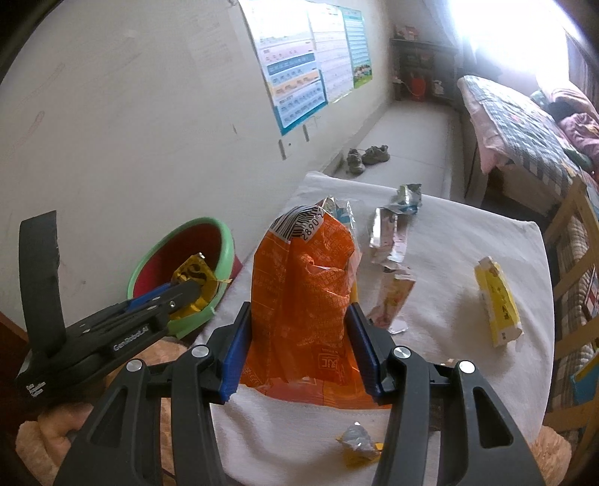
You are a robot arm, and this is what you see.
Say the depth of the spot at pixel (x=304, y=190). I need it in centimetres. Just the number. 45.9
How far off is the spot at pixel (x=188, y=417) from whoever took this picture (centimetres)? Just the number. 4.5
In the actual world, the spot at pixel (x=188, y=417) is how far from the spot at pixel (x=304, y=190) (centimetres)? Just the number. 44.9
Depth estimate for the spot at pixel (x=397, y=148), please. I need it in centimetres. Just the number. 128.7
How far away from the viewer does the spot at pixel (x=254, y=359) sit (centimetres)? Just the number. 10.7
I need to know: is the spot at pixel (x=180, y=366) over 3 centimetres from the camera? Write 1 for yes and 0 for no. 1
